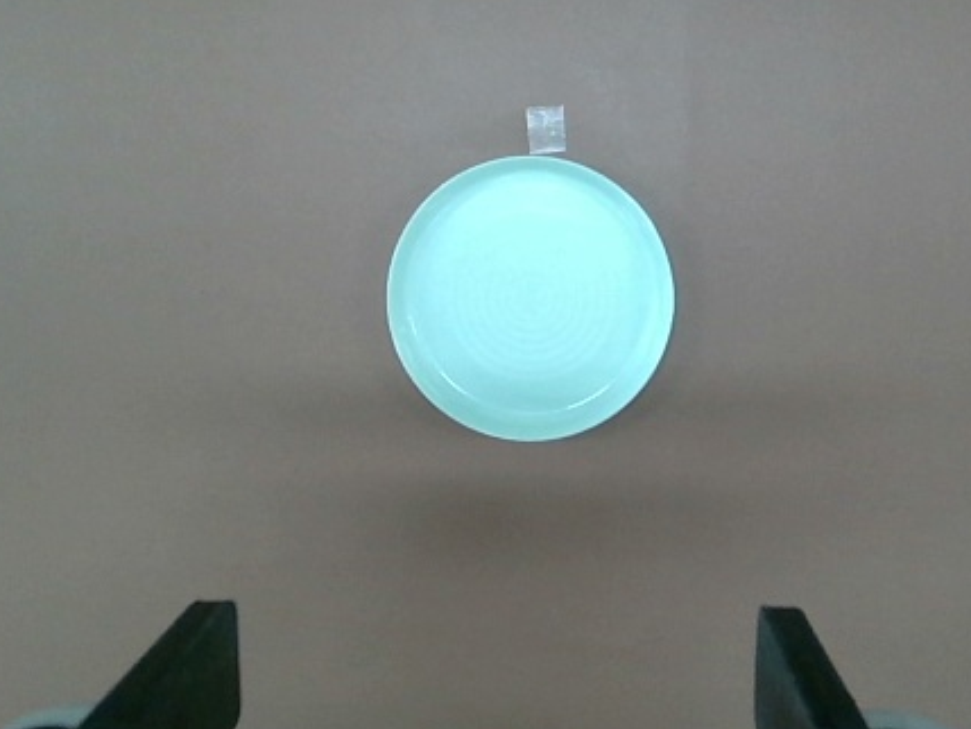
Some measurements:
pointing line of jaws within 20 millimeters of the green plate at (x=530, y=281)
no

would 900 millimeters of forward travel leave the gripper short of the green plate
no

